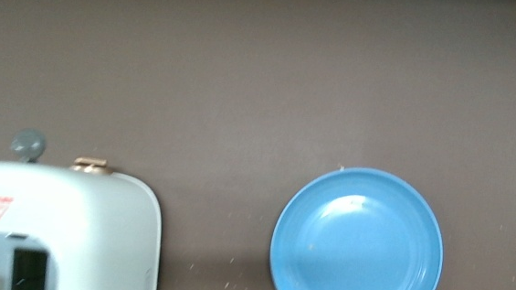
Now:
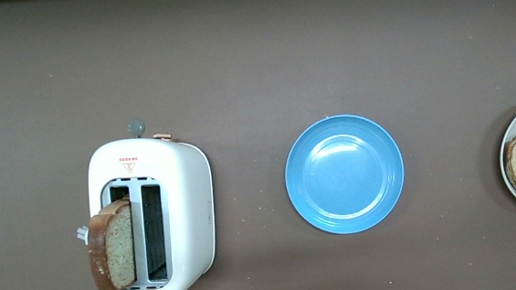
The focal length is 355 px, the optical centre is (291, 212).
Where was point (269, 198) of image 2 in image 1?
[243, 271]
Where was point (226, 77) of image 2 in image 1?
[206, 90]
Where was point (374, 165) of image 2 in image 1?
[400, 244]
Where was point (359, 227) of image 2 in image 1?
out of view
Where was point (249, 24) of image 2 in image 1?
[250, 23]
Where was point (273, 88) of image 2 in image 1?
[271, 116]
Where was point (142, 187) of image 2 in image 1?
[17, 251]
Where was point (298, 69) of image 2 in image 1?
[309, 95]
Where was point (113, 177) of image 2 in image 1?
out of view
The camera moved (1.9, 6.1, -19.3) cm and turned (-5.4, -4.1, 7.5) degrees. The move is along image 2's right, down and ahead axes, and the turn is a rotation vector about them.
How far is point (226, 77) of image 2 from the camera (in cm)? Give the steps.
In image 1: (206, 90)
Lens distortion: small
With the camera's turn undone = (206, 90) rotated by (5.4, 4.1, -7.5) degrees = (212, 65)
Shift in x = 212 - 226 = -14 px
Pixels from centre = 212 - 291 = -79 px
Depth = (focal length · move right - pixels from centre · move ahead) / shift = (355 · 1.9 - (-79) · (-19.3)) / (-14) = (674.5 - 1524.7) / (-14) = -850.2 / (-14) = 60.7 cm
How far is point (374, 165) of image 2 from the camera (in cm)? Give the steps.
In image 1: (400, 244)
Lens distortion: small
With the camera's turn undone = (400, 244) rotated by (5.4, 4.1, -7.5) degrees = (429, 194)
Shift in x = 429 - 374 = 55 px
Pixels from centre = 429 - 291 = 138 px
Depth = (focal length · move right - pixels from centre · move ahead) / shift = (355 · 1.9 - 138 · (-19.3)) / 55 = (674.5 - (-2663.4)) / 55 = 3337.9 / 55 = 60.7 cm
